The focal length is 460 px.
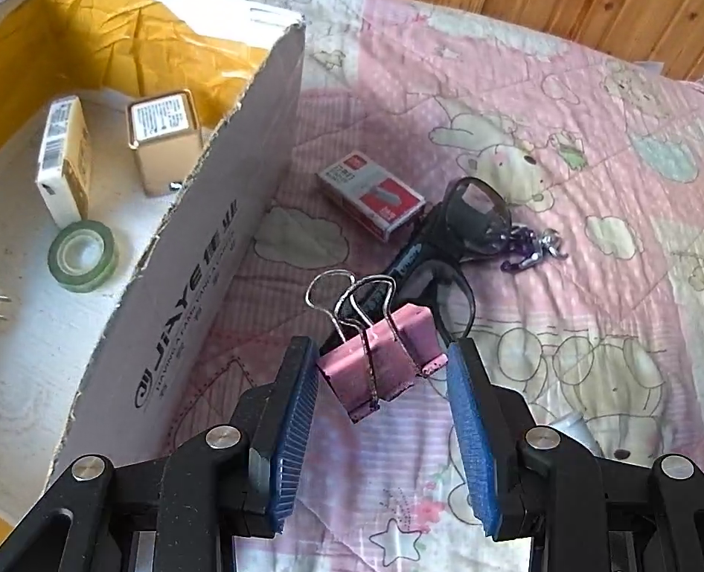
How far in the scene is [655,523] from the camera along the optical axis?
0.196ft

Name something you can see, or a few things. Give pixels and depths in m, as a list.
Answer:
- pink binder clip (379, 364): 0.124 m
- green tape roll (82, 254): 0.256 m
- white cardboard box (208, 260): 0.201 m

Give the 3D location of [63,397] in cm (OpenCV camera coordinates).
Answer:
(-16.5, 6.8, 22.1)

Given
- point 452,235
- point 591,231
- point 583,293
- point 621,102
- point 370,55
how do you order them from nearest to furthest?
1. point 452,235
2. point 583,293
3. point 591,231
4. point 370,55
5. point 621,102

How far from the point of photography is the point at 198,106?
29.4cm

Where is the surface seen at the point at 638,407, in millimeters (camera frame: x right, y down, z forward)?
(196, 91, 268)

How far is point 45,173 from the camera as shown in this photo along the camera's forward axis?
0.731ft

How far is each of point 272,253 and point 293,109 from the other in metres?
0.090

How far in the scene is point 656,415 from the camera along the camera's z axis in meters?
0.266

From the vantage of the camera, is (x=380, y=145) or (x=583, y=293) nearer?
(x=583, y=293)

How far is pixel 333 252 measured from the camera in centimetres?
29.4

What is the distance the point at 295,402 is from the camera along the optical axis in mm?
97

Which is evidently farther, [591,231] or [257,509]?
[591,231]

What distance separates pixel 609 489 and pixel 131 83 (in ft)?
1.182

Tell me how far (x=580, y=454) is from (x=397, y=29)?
46.4cm

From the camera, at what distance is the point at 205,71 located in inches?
10.59

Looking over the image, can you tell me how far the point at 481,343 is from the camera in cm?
27.7

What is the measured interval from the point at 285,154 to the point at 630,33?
1.757 ft
